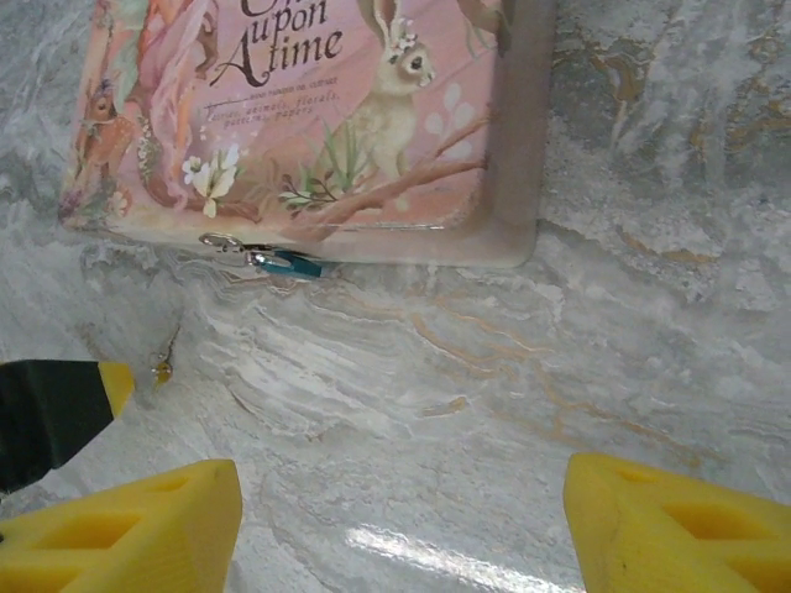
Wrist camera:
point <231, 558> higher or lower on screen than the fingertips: Lower
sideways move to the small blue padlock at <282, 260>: Left by 58 millimetres
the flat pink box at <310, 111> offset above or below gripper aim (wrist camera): Up by 56 millimetres
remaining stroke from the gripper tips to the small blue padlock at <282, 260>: 151 millimetres
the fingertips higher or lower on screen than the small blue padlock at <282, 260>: Lower
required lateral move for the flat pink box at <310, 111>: Left
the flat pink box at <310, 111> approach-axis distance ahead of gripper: 128 millimetres
